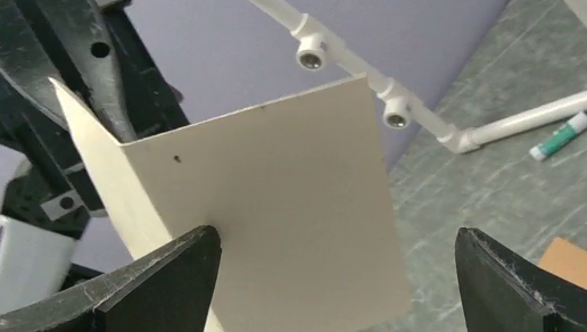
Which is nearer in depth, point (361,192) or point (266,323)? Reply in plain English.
Measured from the camera, the closer of point (361,192) and point (266,323) is point (361,192).
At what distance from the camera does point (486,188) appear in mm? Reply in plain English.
From where the picture was taken, point (486,188) is about 673 mm away.
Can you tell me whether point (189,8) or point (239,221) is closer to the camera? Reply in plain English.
Out of point (189,8) and point (239,221), closest to the camera is point (239,221).
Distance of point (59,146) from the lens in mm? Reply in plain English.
The camera sees point (59,146) at a depth of 235 mm.
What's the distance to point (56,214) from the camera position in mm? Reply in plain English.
The picture puts point (56,214) at a depth of 253 mm.
